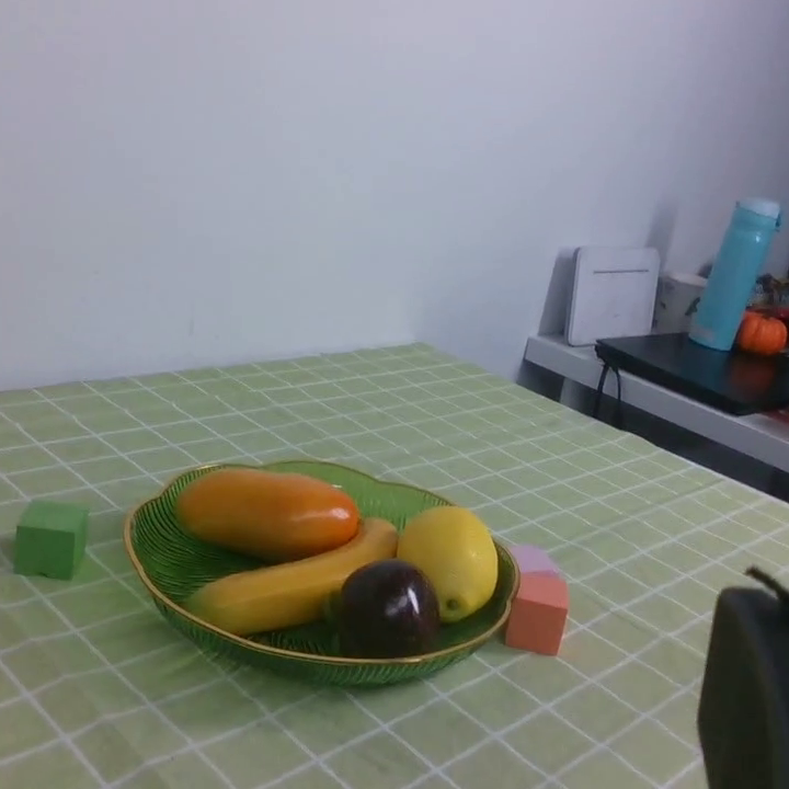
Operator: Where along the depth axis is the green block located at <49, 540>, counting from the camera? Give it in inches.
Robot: approximately 22.9 in
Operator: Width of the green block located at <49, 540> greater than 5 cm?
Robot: no
